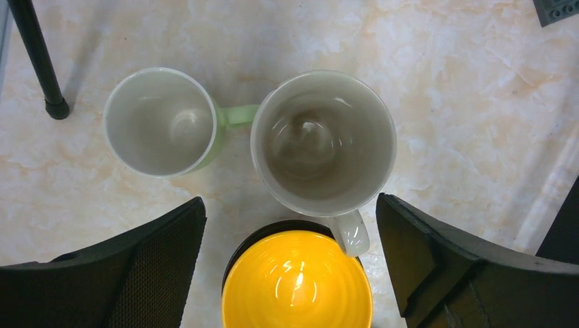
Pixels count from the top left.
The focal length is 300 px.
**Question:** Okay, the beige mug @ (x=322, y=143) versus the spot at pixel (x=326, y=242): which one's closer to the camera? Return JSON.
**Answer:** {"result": "spot at pixel (x=326, y=242)"}

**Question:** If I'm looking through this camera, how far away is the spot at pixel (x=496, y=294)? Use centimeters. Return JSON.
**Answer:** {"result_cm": 6.2}

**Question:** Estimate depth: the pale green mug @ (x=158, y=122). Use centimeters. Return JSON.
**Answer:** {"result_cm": 28.5}

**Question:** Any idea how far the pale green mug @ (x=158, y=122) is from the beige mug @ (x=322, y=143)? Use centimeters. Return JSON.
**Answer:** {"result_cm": 16.7}

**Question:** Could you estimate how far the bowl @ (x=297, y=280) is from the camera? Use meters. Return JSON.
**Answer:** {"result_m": 0.264}

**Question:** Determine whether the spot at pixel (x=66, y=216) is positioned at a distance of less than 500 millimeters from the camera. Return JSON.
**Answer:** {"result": true}

